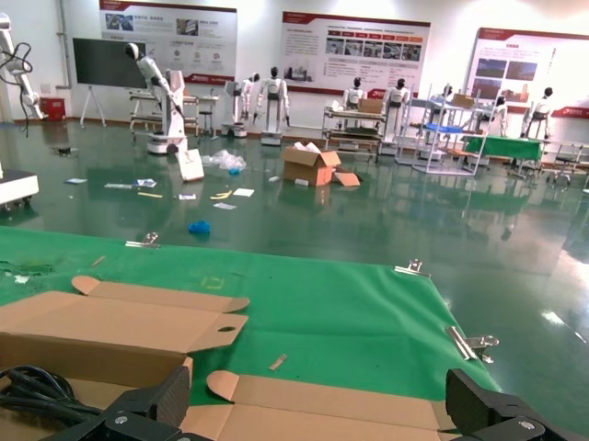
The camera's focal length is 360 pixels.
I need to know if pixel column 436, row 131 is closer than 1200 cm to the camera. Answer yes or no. Yes
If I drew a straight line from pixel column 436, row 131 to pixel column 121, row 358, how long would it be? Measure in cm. About 585 cm
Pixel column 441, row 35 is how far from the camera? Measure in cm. About 593 cm
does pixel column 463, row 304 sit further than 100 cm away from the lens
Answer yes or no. Yes
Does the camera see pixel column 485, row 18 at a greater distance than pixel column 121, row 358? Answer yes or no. Yes
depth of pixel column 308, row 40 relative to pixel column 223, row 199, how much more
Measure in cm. About 255 cm
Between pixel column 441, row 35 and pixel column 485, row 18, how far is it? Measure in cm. About 71 cm
